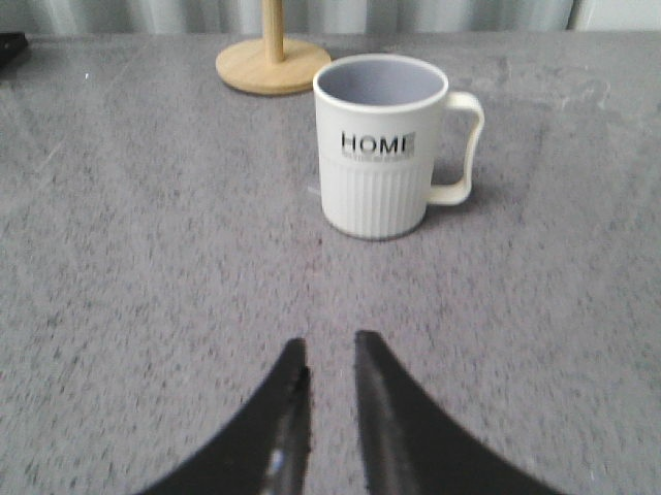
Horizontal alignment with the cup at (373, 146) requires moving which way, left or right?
right
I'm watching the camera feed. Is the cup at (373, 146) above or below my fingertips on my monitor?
above
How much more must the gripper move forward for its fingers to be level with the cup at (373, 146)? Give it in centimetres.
18.4
